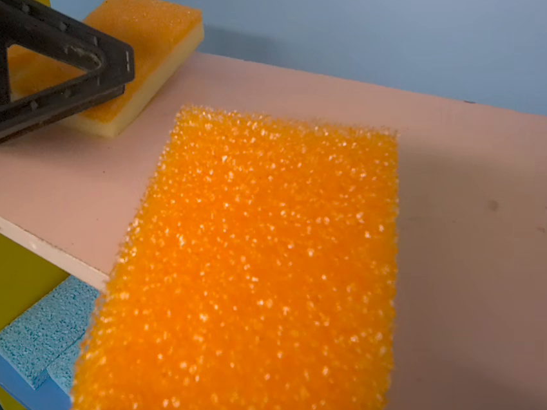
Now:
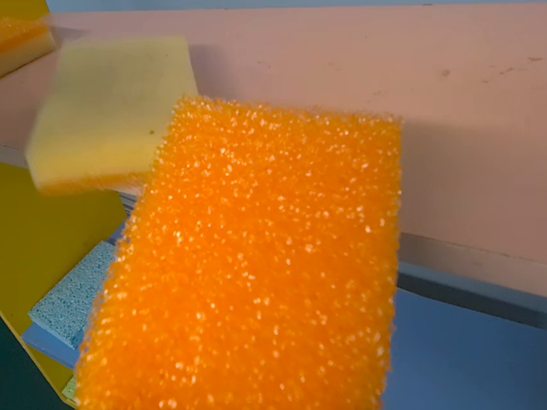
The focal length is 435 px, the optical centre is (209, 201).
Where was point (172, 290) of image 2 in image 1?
moved
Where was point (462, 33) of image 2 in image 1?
[508, 150]
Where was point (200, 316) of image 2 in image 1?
moved
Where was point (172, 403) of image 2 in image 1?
moved
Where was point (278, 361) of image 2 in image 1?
moved
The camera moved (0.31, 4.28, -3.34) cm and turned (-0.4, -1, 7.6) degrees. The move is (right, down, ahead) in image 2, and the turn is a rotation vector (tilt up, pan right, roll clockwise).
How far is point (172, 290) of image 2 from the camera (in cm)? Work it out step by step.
Same point in image 1: it moved, so can't triangulate
Depth ~ 9.9 cm
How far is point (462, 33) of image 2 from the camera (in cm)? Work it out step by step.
Same point in image 1: (508, 150)
Lens distortion: small, but non-square pixels can throw off triangulation
Depth ~ 23.7 cm
